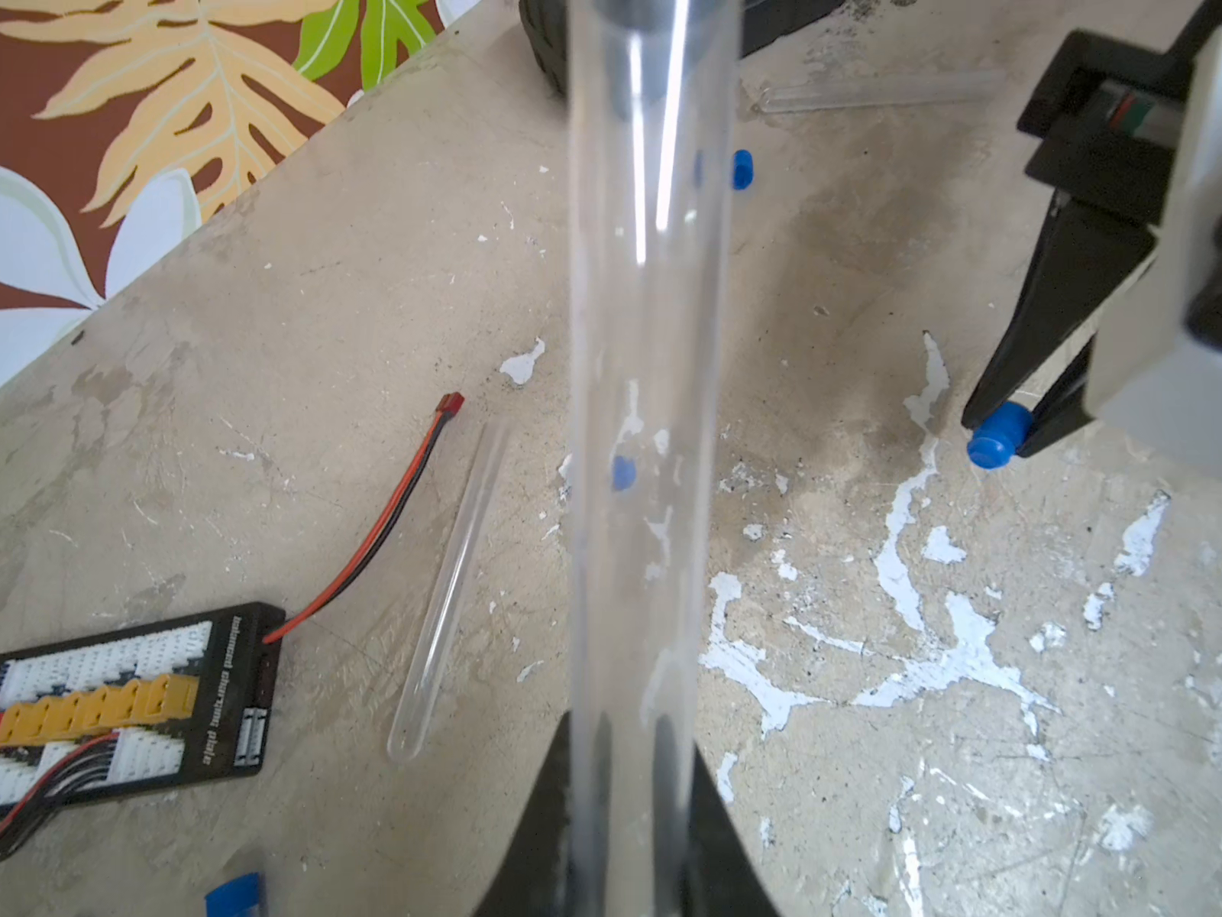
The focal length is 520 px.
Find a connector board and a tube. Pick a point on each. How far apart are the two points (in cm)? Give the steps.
Connector board: at (173, 682), depth: about 22.0 cm
Tube: at (428, 666), depth: about 23.0 cm
Offset across the image: about 10.6 cm
Depth offset = 23.0 - 22.0 = 1.0 cm
Total distance = sqrt(offset across the image^2 + depth offset^2) = sqrt(10.6^2 + 1.0^2) = 10.6 cm
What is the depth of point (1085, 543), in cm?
21.1
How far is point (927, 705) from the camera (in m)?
0.195
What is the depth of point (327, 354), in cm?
32.5
